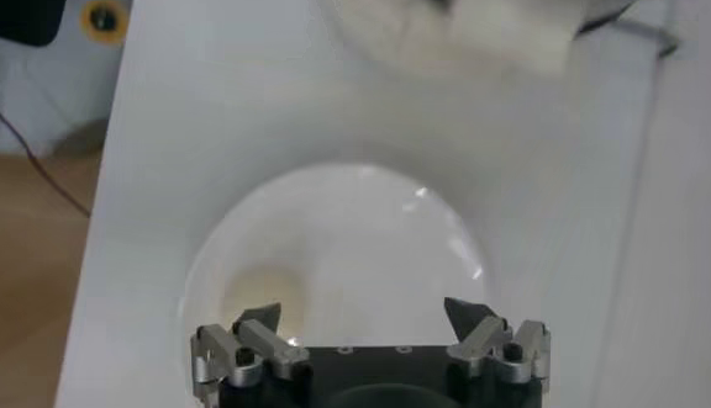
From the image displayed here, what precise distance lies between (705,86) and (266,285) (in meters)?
0.598

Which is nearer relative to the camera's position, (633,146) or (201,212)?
(201,212)

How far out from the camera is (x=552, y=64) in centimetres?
24.8

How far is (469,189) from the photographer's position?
45.1 cm

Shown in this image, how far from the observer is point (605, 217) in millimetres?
498

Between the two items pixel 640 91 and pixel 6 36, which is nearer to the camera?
pixel 640 91

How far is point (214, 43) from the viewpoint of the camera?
37.9cm

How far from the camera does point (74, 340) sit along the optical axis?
348mm

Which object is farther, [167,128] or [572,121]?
[572,121]

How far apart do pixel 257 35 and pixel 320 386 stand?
34.5 cm

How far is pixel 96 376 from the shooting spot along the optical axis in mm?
353

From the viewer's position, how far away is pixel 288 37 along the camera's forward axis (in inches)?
15.64

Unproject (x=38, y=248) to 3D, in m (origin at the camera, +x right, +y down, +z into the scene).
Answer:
(-0.769, 0.108, 0.958)

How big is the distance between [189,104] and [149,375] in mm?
253

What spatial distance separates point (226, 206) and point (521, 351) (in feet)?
0.981

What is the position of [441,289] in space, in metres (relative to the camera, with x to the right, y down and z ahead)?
(0.090, 0.090, 0.427)

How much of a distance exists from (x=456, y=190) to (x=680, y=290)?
34.6 centimetres

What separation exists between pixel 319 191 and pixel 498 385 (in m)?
0.264

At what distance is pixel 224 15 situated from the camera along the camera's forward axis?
1.251 ft

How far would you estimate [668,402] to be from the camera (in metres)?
0.527

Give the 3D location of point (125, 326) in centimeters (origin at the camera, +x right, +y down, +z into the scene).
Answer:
(-20.9, 11.1, 35.9)

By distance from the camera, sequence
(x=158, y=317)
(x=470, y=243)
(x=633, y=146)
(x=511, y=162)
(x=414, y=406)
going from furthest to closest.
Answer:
(x=633, y=146)
(x=511, y=162)
(x=470, y=243)
(x=158, y=317)
(x=414, y=406)

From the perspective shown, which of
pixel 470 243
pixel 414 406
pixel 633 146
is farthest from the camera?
pixel 633 146
